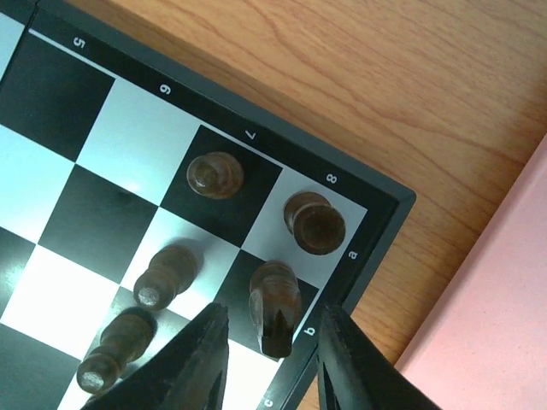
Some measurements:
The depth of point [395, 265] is 0.136 m.
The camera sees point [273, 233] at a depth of 0.117 m.
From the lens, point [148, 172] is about 0.113 m away.
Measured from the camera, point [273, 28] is 0.125 m away.
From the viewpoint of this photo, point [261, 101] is 0.128 m away.
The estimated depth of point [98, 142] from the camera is 0.112 m.
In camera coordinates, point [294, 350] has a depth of 0.121 m.
